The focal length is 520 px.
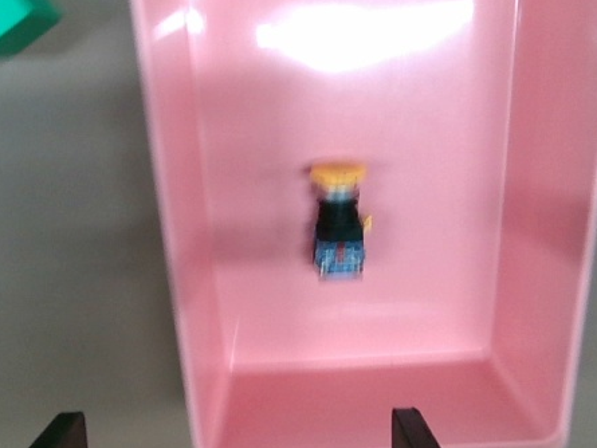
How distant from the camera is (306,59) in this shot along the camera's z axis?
0.356 meters

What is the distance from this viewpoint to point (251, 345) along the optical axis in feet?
1.396

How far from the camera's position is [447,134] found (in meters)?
0.376

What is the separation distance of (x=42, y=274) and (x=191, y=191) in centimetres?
15.3

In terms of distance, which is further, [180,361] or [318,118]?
[180,361]

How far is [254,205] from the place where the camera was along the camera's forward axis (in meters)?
0.388

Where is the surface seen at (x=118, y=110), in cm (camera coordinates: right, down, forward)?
(-12.7, -8.0, 36.1)

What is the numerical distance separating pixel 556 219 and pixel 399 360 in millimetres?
173

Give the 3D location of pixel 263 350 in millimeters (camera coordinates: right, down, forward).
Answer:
(-29, 105, 428)

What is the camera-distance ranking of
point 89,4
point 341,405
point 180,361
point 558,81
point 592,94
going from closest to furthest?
point 592,94
point 558,81
point 89,4
point 341,405
point 180,361

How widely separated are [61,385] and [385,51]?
0.372m

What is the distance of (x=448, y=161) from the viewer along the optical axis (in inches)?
15.05

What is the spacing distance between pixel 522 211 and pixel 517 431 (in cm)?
15.1

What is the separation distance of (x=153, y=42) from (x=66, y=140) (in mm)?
133

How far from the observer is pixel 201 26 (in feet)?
1.134

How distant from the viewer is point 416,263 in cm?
40.8

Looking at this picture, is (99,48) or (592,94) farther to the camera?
(99,48)

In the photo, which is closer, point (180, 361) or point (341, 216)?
point (341, 216)

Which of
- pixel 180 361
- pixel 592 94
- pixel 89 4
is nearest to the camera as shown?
pixel 592 94

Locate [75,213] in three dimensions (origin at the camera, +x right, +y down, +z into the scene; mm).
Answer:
(-168, -8, 383)

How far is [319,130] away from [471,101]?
0.353ft

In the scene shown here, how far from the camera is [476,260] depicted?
0.408 meters

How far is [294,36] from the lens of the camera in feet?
1.149
